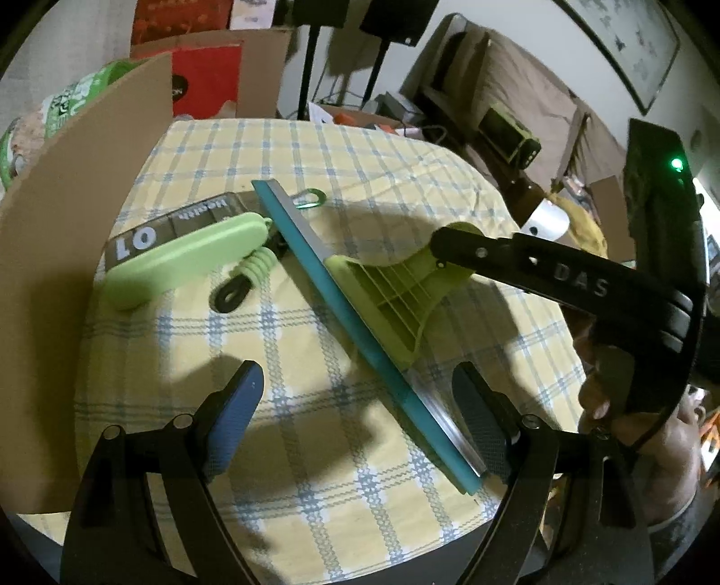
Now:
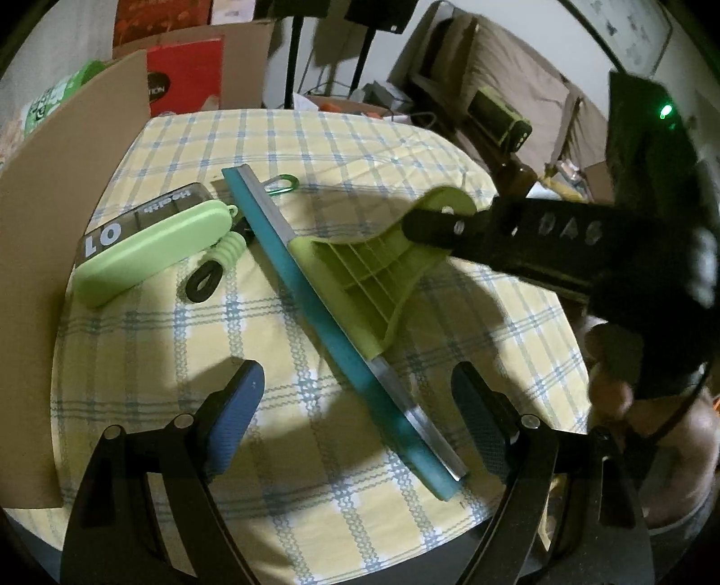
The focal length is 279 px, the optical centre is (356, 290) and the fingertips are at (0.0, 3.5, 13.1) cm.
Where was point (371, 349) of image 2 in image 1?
[404, 361]
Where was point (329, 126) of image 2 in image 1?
[350, 141]
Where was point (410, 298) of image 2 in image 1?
[431, 313]
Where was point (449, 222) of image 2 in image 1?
[472, 248]
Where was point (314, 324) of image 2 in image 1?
[353, 336]
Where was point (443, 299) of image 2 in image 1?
[459, 313]
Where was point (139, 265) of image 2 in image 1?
[174, 271]
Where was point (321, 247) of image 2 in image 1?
[353, 267]
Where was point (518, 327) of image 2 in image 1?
[526, 341]
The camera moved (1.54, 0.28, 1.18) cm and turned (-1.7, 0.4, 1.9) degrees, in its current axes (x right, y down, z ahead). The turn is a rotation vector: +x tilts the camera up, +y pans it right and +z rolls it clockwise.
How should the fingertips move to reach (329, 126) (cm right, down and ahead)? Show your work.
Match in image 1: (350, 141)
Lens distortion: too large to triangulate
Depth by eye ≈ 26.2 cm
Right of the camera ≈ -3.0 cm
Down from the camera ≈ -17.6 cm
From the fingertips = (right, down, depth) - fingertips = (-3.0, -17.6, 26.2) - (0.0, 3.5, 13.1) = (-3.0, -21.1, 13.1) cm
Between the fingers? no
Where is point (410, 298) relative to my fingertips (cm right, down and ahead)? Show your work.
Match in image 1: (431, 313)
Lens distortion: too large to triangulate
Depth by eye ≈ 16.5 cm
Right of the camera = (x - centre x) * depth / focal length = (410 - 356) * 16.5 / 279 = 3.2 cm
Down from the camera = (y - centre y) * depth / focal length = (298 - 290) * 16.5 / 279 = 0.5 cm
From the fingertips = (right, down, depth) - fingertips = (3.2, 0.5, 16.5) - (0.0, 3.5, 13.1) = (3.2, -3.0, 3.4) cm
Between the fingers? no
